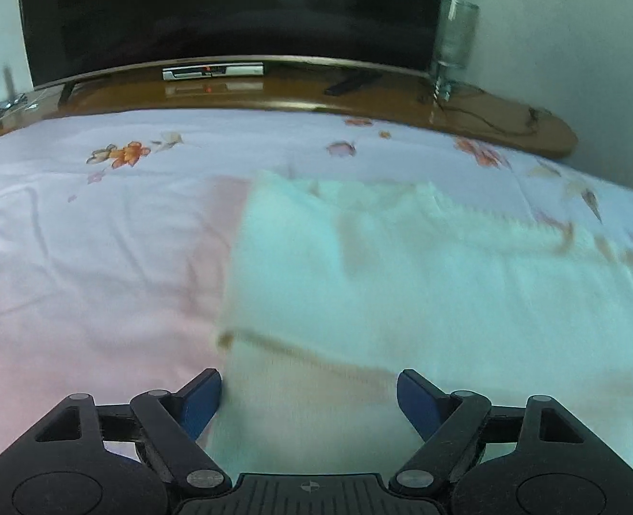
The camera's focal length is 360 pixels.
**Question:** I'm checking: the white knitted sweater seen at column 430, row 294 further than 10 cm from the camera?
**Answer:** yes

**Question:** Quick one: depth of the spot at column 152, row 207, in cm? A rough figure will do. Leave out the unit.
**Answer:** 26

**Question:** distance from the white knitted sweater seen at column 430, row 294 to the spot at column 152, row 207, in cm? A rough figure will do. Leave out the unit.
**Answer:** 21

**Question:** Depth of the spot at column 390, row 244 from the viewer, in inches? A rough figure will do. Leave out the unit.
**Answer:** 9

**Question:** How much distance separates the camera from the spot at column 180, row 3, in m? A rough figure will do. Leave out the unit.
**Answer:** 0.67

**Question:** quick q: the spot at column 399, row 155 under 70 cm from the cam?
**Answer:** yes

